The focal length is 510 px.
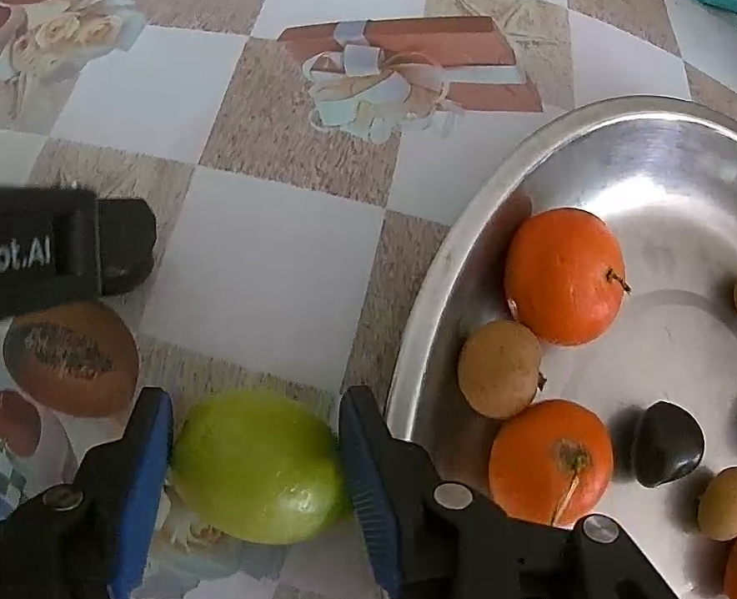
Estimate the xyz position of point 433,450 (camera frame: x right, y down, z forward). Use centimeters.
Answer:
(1.9, 4.0, 13.4)

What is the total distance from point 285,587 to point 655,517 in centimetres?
12.8

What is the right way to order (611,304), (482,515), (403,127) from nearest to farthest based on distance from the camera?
1. (482,515)
2. (611,304)
3. (403,127)

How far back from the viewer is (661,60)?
196mm

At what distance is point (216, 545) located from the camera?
0.136 meters

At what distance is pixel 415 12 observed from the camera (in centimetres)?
18.8

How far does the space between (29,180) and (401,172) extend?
137 mm

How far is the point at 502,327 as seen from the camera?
0.138 meters

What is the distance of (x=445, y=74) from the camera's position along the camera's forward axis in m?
0.181

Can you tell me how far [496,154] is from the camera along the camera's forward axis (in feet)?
0.572

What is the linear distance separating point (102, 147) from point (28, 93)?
0.173 feet

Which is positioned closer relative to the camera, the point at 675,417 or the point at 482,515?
the point at 482,515

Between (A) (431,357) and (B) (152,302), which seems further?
(B) (152,302)

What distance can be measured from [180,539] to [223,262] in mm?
88

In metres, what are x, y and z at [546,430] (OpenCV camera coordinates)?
(0.048, 0.034, 0.127)

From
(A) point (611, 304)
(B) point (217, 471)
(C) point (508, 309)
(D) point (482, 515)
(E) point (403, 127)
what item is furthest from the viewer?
(E) point (403, 127)

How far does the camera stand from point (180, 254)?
0.156 meters

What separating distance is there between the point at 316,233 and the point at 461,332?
0.184 feet

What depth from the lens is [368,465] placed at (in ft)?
0.319

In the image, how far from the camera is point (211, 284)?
15.5 centimetres

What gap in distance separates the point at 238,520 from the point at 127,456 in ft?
0.126

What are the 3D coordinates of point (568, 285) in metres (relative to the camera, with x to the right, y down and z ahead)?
(0.054, -0.003, 0.131)

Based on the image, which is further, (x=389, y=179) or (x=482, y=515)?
(x=389, y=179)
